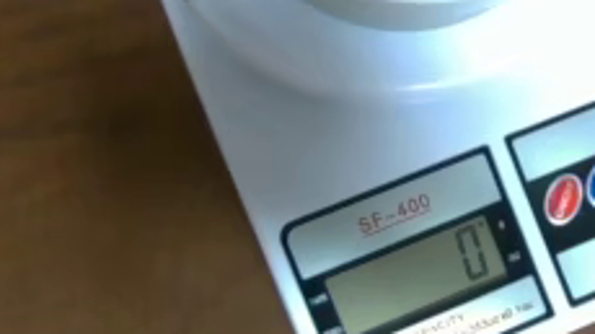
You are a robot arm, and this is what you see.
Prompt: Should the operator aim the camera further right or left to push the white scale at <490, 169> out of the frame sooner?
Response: left

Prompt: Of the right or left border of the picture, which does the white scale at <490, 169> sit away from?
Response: left

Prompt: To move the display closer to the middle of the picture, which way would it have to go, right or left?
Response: left

